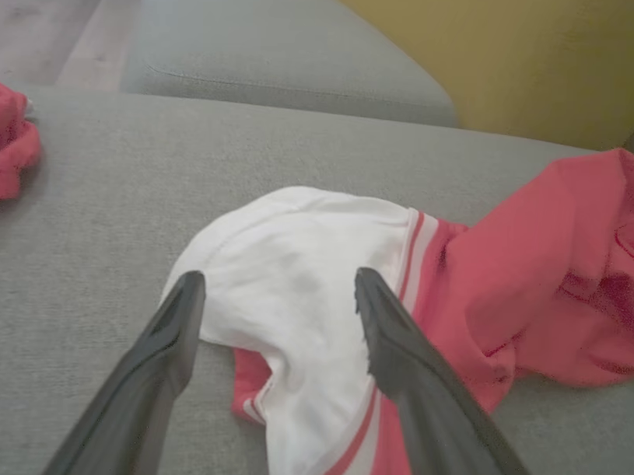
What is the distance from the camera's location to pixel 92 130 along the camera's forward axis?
11.07 inches

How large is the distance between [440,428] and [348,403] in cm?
7.2

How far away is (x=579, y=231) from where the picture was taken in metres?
0.221

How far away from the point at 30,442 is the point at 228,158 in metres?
0.216

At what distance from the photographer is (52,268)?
7.03 inches

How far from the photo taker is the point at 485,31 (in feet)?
2.296

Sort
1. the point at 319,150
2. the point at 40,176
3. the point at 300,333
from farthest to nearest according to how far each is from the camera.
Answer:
1. the point at 319,150
2. the point at 40,176
3. the point at 300,333

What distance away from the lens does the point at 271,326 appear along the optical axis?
5.92 inches

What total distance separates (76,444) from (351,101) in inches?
23.65

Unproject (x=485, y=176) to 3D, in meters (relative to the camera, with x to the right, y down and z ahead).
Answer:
(0.154, -0.057, 0.368)

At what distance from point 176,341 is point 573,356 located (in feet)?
0.675

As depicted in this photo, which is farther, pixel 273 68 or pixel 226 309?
pixel 273 68

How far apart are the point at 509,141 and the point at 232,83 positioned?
36.5 cm

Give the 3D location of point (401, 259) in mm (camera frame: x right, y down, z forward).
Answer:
(37, 10, 174)

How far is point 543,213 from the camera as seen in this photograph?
0.655 ft

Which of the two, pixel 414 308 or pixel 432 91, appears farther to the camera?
pixel 432 91

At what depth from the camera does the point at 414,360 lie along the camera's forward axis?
7.5 centimetres

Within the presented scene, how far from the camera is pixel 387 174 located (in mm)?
324

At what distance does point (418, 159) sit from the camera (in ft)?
1.185

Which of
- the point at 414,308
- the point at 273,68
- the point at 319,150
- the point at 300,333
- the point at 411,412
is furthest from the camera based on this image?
the point at 273,68

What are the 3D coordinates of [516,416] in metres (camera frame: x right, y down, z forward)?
(0.097, 0.087, 0.190)

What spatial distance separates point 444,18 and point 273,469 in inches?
35.15

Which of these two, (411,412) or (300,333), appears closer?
(411,412)
